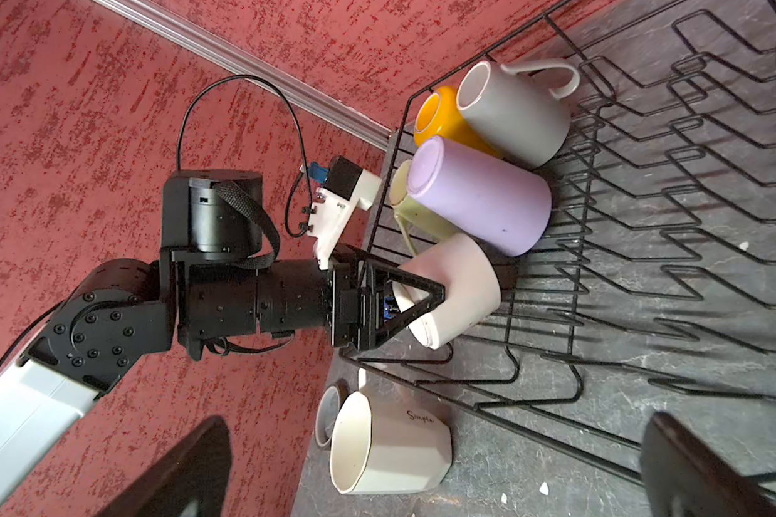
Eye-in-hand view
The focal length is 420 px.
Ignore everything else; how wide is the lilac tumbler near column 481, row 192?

~7.0cm

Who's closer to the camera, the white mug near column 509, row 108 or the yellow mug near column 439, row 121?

the white mug

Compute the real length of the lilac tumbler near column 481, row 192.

~14.3cm

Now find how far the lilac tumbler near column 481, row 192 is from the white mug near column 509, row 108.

~8.7cm

